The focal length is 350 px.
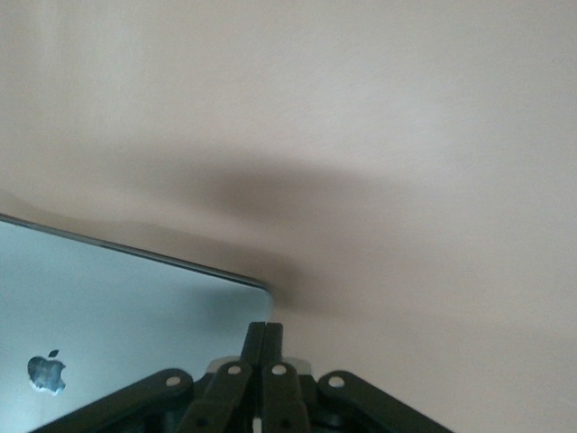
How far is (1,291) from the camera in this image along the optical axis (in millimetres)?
244

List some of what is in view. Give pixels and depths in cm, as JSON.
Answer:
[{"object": "laptop", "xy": [117, 325], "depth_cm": 24.1}]

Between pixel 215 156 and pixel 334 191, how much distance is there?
0.079 metres

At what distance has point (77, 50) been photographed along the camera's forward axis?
0.710 ft

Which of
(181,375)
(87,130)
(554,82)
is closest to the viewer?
(181,375)

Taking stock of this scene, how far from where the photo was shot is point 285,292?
23.7 centimetres

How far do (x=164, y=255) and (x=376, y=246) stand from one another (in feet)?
0.466

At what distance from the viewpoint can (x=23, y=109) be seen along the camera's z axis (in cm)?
22.6

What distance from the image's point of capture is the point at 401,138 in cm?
21.3

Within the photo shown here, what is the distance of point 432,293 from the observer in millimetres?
230

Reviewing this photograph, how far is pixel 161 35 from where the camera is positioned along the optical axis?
0.691ft

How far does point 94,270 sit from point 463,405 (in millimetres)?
274

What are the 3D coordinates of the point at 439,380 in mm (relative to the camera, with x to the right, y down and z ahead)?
(104, 114, 242)

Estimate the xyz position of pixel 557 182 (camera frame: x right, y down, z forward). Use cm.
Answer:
(16.3, -2.2, 21.1)

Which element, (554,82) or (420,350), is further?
(420,350)

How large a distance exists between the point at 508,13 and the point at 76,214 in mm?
296

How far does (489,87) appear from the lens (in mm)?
204
